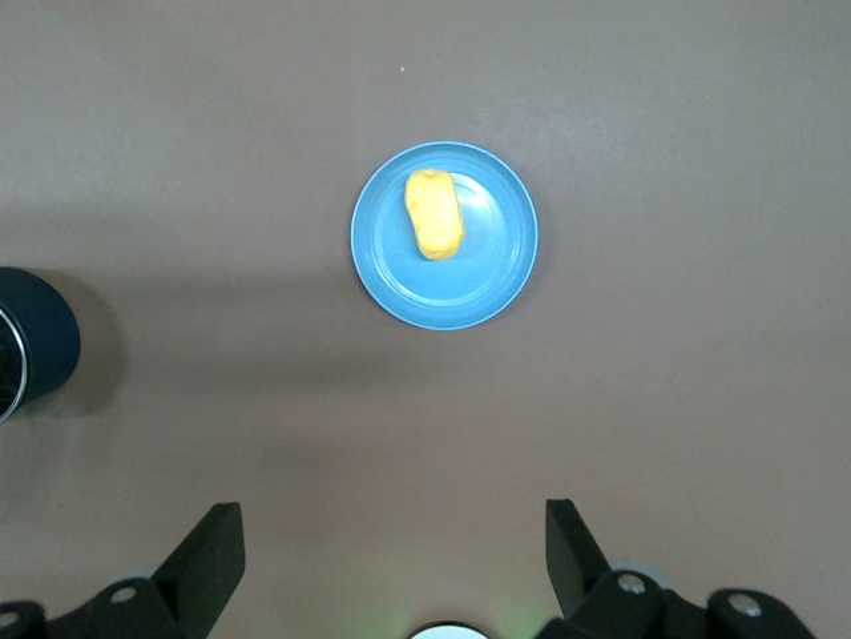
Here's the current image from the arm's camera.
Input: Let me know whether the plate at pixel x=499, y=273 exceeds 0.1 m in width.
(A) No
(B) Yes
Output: (B)
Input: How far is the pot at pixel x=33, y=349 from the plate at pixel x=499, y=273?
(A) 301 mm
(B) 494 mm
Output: (B)
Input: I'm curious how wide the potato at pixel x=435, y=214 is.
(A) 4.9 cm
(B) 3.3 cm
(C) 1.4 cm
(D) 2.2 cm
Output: (A)
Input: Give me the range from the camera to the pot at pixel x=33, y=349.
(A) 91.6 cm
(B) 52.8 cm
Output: (B)
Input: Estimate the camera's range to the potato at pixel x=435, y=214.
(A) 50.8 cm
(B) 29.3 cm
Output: (A)
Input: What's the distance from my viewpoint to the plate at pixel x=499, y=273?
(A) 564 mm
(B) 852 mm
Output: (A)
